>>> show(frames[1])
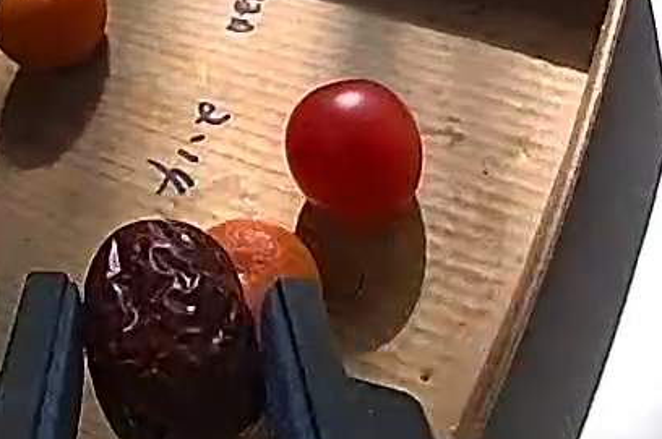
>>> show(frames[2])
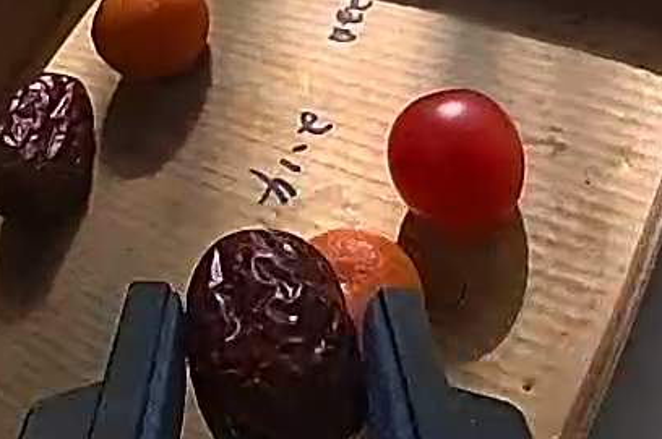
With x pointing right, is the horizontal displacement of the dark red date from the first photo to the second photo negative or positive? positive
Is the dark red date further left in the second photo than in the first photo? no
